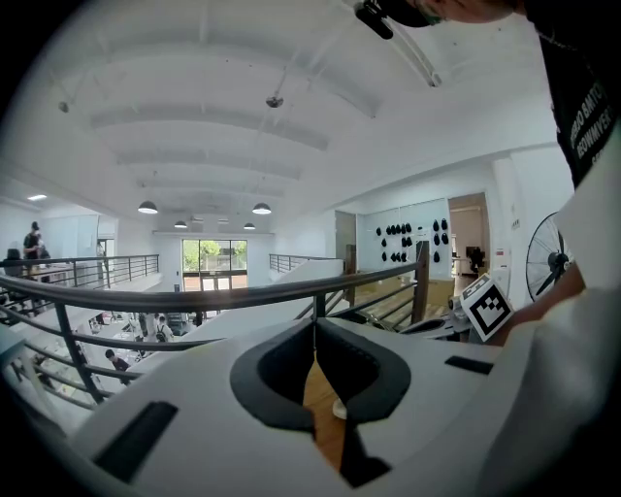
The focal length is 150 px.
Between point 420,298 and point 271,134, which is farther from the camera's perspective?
point 271,134

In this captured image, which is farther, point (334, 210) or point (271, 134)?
point (334, 210)

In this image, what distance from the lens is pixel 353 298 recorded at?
2.834 m

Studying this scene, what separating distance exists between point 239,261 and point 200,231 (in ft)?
7.103

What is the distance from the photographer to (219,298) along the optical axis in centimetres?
50.9

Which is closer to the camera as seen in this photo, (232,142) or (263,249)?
(232,142)

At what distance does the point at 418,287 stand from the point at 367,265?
312.3 centimetres

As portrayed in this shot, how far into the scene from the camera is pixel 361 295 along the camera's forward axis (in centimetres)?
370.1

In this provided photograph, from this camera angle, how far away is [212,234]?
5.502 meters

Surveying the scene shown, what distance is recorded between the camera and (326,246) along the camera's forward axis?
3858 millimetres

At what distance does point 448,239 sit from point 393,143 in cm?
244.0

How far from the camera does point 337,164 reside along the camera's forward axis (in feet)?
9.857

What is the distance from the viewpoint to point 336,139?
9.537ft

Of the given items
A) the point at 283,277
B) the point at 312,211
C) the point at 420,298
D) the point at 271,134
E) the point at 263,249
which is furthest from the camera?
the point at 263,249

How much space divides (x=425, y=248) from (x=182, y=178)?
20.959 feet

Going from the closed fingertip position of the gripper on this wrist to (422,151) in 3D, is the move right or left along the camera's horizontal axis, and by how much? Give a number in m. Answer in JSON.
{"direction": "right", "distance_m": 1.518}

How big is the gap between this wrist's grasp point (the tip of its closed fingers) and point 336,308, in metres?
2.788

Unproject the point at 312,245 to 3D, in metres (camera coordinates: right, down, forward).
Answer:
(0.018, -0.088, 4.334)

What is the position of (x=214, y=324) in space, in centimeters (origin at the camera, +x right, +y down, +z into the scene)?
(-133.4, 105.2, 166.3)

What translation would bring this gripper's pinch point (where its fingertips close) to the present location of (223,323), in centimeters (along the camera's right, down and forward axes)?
(-123.1, 99.3, 160.7)

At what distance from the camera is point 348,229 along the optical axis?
438.1cm

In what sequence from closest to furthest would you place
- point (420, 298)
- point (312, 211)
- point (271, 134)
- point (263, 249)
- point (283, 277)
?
point (420, 298), point (283, 277), point (271, 134), point (312, 211), point (263, 249)

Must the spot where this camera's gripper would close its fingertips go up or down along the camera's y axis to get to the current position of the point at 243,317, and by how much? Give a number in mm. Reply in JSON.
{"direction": "down", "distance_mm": 934}

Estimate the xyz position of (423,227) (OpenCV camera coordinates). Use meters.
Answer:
(2.766, -0.510, 3.130)

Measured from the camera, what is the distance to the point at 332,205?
3292 mm

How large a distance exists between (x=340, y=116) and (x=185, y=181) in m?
4.999

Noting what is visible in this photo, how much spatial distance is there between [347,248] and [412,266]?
1469mm
